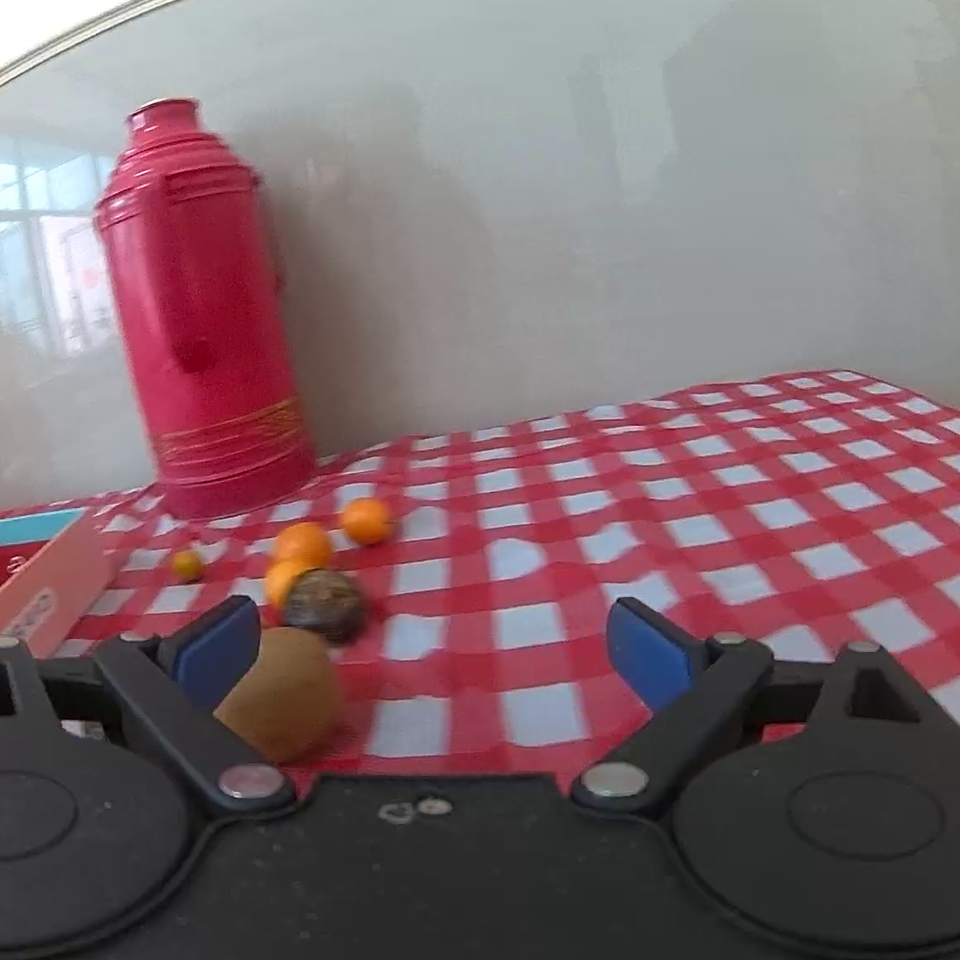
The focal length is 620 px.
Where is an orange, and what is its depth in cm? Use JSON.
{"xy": [365, 518], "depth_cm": 39.0}
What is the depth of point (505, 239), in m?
0.571
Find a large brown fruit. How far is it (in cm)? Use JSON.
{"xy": [282, 706], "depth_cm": 20.7}
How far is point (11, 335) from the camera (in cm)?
60.7
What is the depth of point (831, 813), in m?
0.045
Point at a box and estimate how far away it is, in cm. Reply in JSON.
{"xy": [25, 578], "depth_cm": 30.0}
